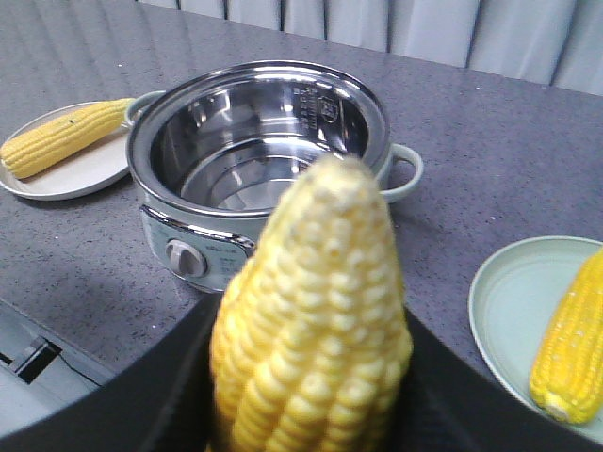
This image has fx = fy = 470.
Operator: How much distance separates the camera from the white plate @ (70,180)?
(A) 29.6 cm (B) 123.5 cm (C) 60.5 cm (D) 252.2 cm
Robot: C
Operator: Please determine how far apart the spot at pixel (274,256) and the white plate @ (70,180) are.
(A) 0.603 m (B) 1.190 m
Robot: A
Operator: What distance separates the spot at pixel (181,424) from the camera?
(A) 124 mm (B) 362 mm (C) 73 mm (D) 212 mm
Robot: C
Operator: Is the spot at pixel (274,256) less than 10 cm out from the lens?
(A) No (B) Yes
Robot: B
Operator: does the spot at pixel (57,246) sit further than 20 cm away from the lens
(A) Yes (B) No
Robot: A
